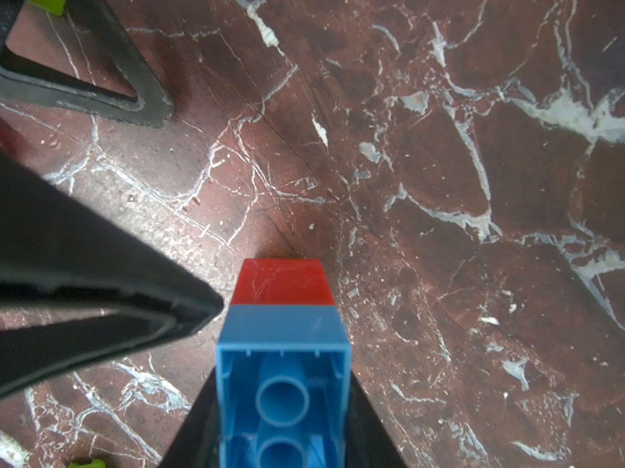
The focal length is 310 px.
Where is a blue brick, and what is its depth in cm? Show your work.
Position in the image: (300, 451)
Edges: (217, 393), (347, 393)
Apparent size = 347 - 217 = 130 px
True size ≈ 3.2 cm
Distance = focal length * true size / apparent size = 310 * 3.2 / 130 = 7.6 cm
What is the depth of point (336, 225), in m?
0.17
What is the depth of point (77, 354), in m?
0.06
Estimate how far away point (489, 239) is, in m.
0.17
